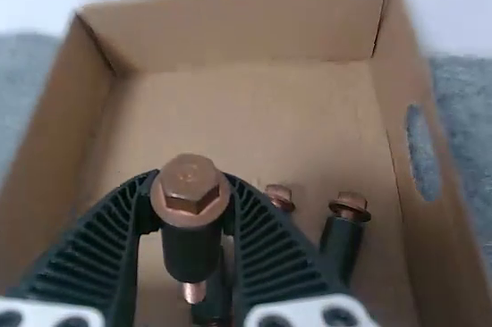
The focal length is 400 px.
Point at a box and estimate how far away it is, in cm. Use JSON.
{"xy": [290, 81], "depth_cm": 27.7}
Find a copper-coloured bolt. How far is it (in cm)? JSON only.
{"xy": [350, 205], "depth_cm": 20.6}
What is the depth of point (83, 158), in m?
0.25
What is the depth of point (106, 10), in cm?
24.9
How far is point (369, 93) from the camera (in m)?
0.26
